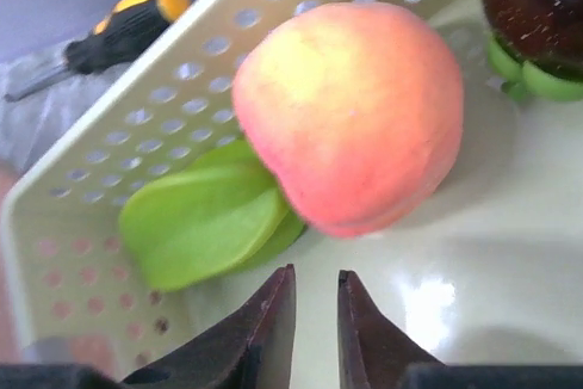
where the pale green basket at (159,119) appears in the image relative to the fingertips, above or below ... Above.
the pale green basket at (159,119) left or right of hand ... Left.
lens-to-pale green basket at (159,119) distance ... 19.3 centimetres.
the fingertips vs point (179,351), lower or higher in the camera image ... Higher.
